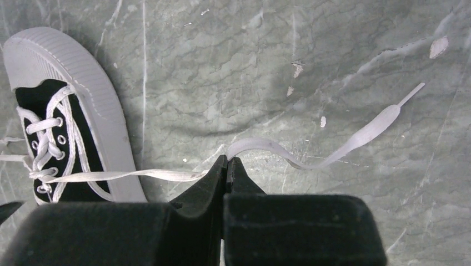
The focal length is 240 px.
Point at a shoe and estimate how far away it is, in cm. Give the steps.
Position in the image: (69, 109)
Opposite edges: (23, 131), (120, 106)
Size in pixels = √((120 - 23)² + (131 - 106)²) = 100 px
Real size ≈ 8.9 cm
Distance = focal length × real size / size in pixels = 240 × 8.9 / 100 = 21.4 cm
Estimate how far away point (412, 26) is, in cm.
13.4
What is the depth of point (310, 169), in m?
0.185
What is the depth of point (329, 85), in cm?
16.1
